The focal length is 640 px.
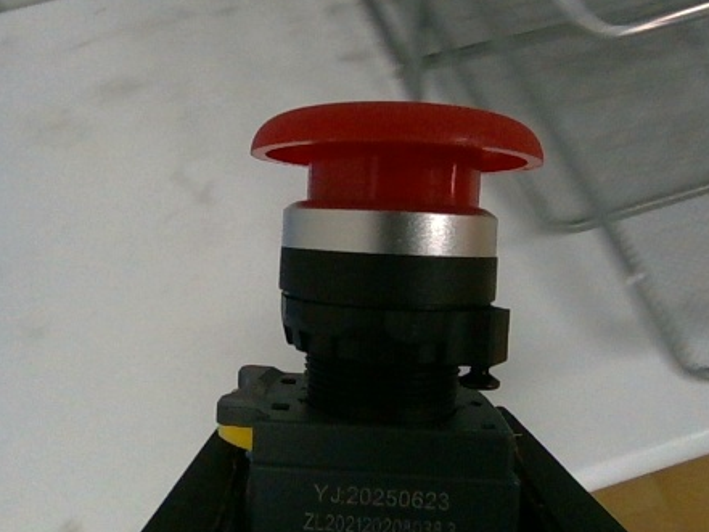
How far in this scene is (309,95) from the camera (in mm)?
461

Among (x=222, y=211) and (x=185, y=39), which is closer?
(x=222, y=211)

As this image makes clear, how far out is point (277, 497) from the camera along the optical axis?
0.242 feet

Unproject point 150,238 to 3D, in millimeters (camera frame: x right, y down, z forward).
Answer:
(-131, -18, 402)

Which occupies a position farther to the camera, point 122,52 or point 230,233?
point 122,52

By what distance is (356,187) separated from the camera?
0.261ft

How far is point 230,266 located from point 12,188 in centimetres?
16.8

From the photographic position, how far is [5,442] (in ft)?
1.099

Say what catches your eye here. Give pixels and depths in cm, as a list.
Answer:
- button (391, 294): 7.6 cm

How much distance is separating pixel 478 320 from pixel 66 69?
48.9cm

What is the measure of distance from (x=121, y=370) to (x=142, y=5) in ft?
1.046

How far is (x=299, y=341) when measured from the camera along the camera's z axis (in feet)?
0.267

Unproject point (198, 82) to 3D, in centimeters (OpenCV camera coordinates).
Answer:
(-11.6, -13.6, 46.9)

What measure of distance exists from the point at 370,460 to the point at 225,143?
391 mm

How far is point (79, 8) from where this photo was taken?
513 mm

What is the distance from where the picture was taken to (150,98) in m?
0.462

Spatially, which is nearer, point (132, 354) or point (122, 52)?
point (132, 354)

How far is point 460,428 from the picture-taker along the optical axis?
0.254 ft
